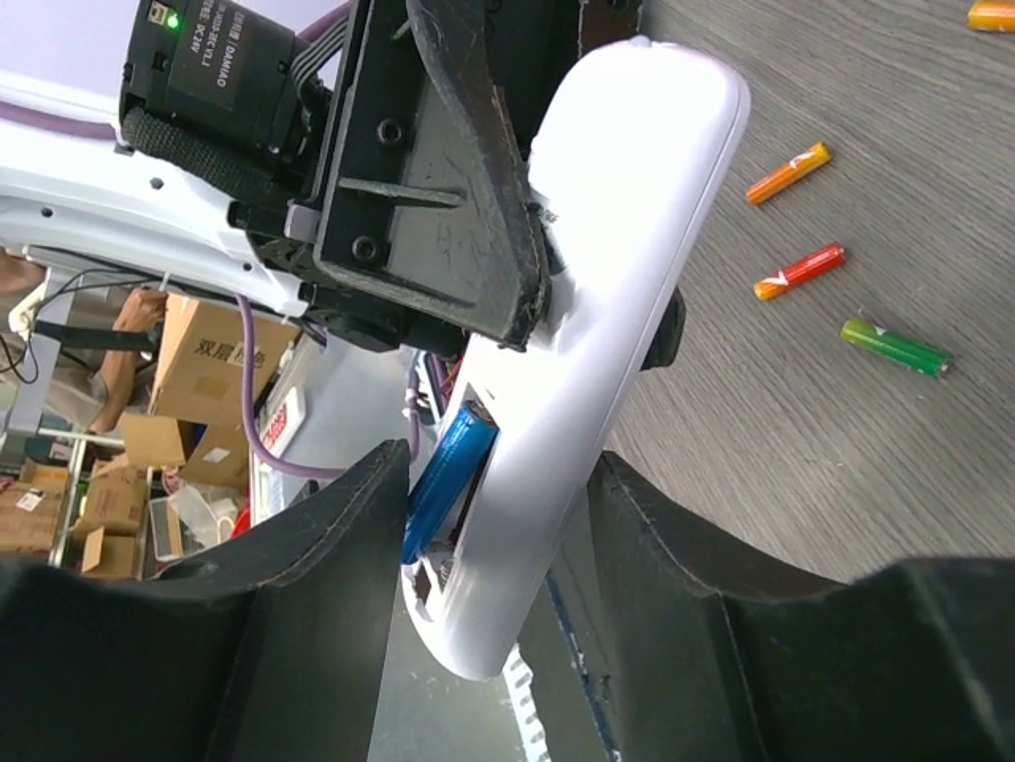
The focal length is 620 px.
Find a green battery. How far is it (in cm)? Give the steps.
Position in the image: (865, 334)
Edges: (843, 327), (947, 368)
Apparent span = sqrt((947 - 843)^2 + (368 - 327)^2) = 112 px
Physical span: about 4.3 cm
Depth = focal length * physical span / apparent span = 620 * 4.3 / 112 = 23.8 cm
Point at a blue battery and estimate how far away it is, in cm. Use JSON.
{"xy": [467, 443], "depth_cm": 13.6}
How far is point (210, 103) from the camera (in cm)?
21.1
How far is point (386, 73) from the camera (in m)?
0.153
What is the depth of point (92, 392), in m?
1.501
